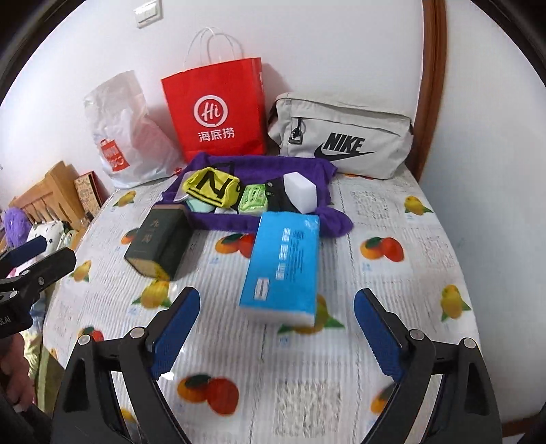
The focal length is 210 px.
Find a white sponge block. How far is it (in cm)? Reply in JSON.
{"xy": [300, 191], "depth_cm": 34.4}
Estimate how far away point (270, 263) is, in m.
0.256
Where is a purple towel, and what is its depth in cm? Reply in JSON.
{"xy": [336, 218], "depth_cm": 34.5}
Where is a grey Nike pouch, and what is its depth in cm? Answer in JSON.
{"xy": [344, 134], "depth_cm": 41.4}
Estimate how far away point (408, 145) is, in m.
0.445
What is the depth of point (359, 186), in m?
0.442
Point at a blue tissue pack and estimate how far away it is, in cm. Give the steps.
Pixel: (283, 266)
Endpoints: (249, 264), (318, 271)
Size in pixels = √((318 - 249)² + (271 - 264)²) = 69 px
True size ≈ 8.5 cm
Distance = focal length × true size / size in pixels = 210 × 8.5 / 69 = 25.9 cm
